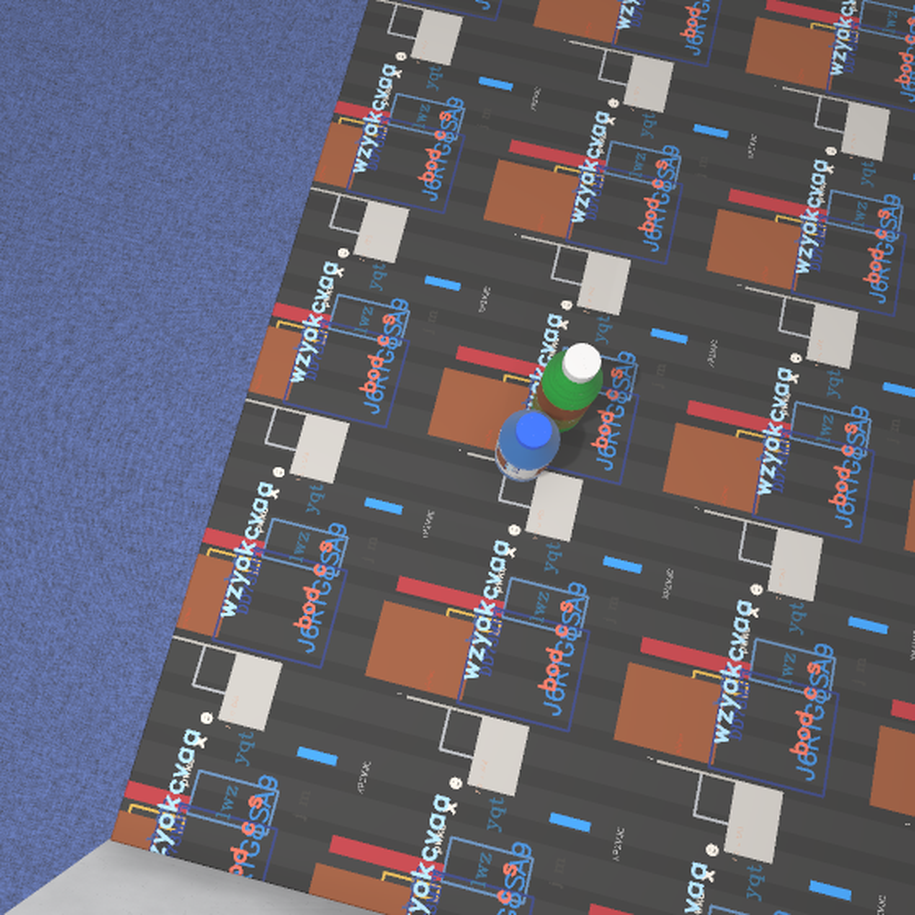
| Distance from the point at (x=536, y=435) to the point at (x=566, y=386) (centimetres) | 4.8 cm |
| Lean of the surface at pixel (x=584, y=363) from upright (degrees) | 90° |
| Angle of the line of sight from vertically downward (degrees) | 10° |
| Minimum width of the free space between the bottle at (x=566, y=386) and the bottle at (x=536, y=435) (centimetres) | 0.8 cm |
